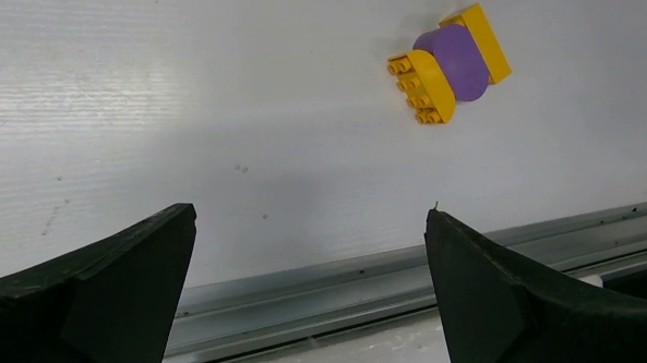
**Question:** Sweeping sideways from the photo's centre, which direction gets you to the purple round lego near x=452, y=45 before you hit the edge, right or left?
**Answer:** right

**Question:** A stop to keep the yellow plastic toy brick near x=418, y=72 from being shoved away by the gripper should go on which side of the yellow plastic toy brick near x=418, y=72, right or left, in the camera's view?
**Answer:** right

